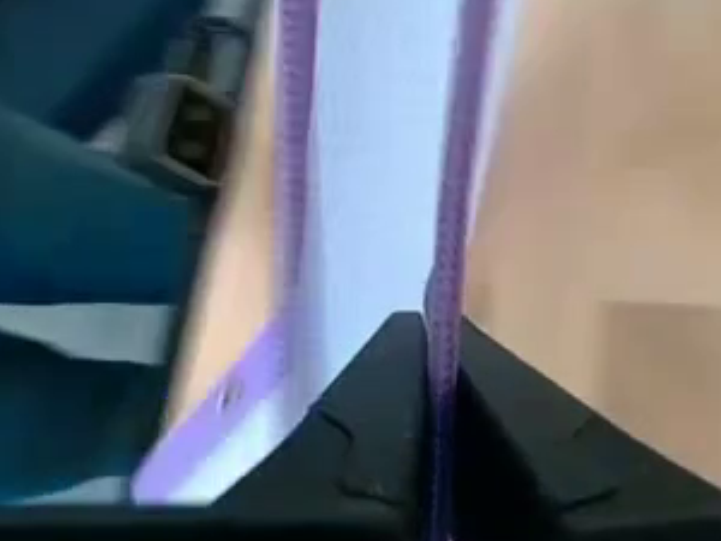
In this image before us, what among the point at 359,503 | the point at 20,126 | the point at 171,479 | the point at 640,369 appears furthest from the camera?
the point at 20,126

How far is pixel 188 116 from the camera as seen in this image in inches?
13.95

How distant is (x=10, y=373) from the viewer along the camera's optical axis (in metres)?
0.808

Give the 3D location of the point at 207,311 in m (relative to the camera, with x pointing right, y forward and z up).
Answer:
(-0.071, 0.364, -0.018)

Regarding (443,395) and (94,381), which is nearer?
(443,395)

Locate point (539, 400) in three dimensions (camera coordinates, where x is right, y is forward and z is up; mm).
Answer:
(17, 77, -13)

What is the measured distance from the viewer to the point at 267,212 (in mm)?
363

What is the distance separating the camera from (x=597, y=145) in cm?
29.1

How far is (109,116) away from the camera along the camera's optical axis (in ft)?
3.712

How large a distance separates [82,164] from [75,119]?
307mm

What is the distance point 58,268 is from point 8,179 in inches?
4.34

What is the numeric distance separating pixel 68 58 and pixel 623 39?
995 mm

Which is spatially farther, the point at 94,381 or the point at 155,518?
the point at 94,381

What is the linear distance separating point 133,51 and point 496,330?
94.7 centimetres

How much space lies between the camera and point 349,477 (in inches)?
2.45

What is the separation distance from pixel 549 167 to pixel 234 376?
16.1 centimetres

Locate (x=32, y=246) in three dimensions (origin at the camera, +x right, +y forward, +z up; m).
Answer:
(-0.329, 0.775, 0.025)

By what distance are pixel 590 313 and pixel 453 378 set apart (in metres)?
0.199

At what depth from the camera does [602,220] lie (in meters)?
0.281

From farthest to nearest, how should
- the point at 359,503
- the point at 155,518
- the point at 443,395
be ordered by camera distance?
the point at 443,395 → the point at 359,503 → the point at 155,518

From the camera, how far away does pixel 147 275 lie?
2.934ft

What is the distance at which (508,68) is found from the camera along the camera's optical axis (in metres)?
0.321

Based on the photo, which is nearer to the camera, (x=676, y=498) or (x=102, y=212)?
(x=676, y=498)
